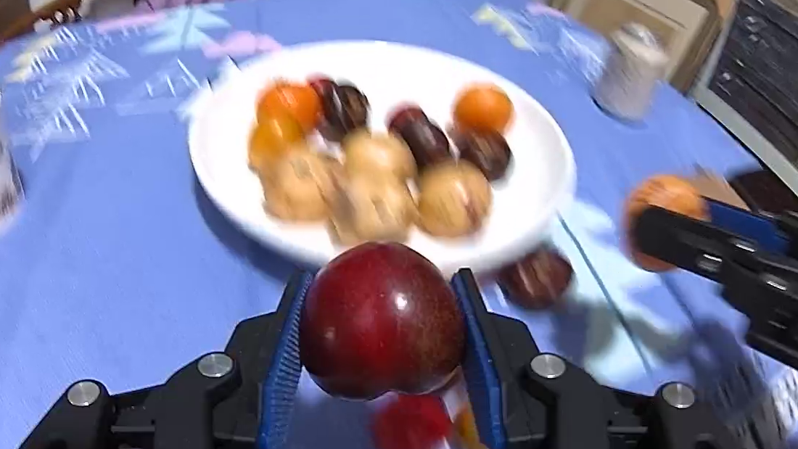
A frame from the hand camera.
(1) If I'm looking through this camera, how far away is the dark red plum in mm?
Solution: 91 millimeters
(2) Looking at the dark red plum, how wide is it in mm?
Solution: 39 millimeters
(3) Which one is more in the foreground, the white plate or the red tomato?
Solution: The red tomato
